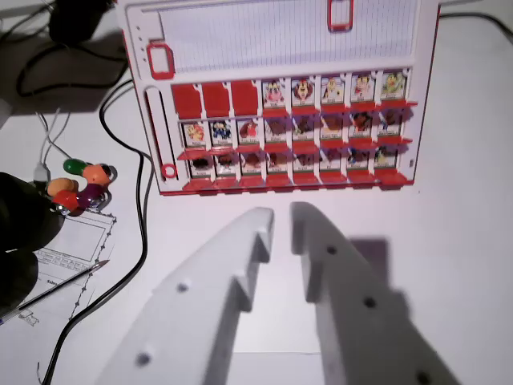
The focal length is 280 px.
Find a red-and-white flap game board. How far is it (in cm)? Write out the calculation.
Location: (152, 128)
Endpoints: (137, 97), (426, 97)
Size in the image = 426 − 137 = 289 px
Physical size ≈ 30.5 cm
Depth = focal length × physical size ÷ size in the image = 280 × 30.5 ÷ 289 = 29.6 cm
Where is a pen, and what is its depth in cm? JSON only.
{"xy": [56, 285], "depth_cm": 32.2}
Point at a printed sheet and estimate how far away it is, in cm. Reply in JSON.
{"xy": [71, 244], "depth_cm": 34.0}
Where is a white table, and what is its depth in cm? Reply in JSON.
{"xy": [464, 241], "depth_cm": 30.2}
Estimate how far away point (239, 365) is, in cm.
27.6
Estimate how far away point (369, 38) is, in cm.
27.3
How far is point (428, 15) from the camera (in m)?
0.263
